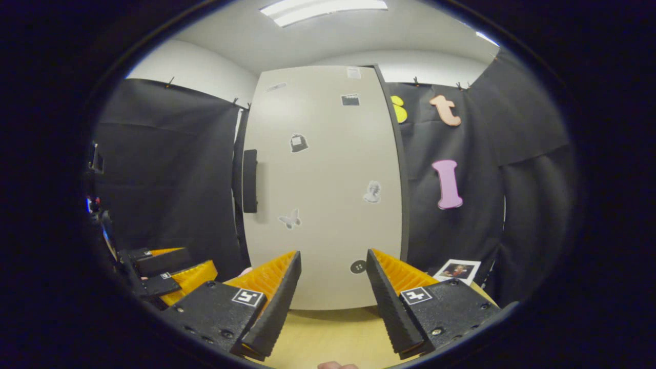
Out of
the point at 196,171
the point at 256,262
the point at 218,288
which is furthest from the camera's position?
the point at 196,171

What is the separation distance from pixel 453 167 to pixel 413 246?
1.716ft

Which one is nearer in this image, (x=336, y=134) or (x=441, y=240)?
(x=336, y=134)

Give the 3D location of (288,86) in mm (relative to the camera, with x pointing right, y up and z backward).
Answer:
(-109, 306, -348)

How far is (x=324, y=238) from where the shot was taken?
0.325 m

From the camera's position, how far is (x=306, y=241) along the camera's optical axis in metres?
0.321

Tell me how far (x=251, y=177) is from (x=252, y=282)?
261 mm

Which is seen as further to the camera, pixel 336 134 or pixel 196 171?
pixel 196 171

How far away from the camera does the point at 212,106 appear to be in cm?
71.6

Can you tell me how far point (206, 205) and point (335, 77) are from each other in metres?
0.847

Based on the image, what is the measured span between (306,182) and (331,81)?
32.4 cm

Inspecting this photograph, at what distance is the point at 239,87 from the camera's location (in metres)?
1.060

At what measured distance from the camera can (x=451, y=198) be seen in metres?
0.672

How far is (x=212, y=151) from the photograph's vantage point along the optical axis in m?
0.729

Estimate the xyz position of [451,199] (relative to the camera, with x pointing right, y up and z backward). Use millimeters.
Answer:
(625, -65, -670)

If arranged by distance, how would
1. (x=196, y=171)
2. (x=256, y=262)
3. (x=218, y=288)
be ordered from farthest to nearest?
(x=196, y=171), (x=256, y=262), (x=218, y=288)

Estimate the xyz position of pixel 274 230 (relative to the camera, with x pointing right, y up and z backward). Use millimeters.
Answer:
(-113, -98, -317)

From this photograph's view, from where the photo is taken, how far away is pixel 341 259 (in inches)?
12.72

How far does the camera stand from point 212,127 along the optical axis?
2.387 feet

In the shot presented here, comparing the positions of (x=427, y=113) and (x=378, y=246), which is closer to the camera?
(x=378, y=246)

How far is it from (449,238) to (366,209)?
70.1 cm

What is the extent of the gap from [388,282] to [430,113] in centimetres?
107.3

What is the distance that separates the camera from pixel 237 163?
2.825ft
